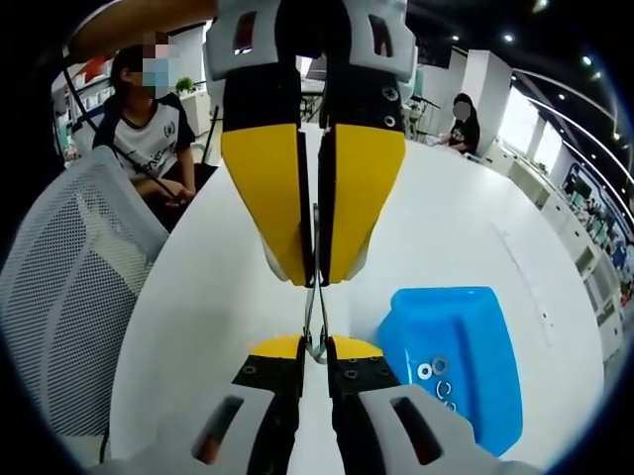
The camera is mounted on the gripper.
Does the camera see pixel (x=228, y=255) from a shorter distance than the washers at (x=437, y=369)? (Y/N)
N
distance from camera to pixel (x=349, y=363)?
0.08 m from the camera.
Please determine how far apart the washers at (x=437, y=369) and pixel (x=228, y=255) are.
Approximately 0.24 m.
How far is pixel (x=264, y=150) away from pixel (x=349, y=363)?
It's about 0.08 m.
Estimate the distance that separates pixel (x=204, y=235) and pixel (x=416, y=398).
The distance is about 0.26 m.
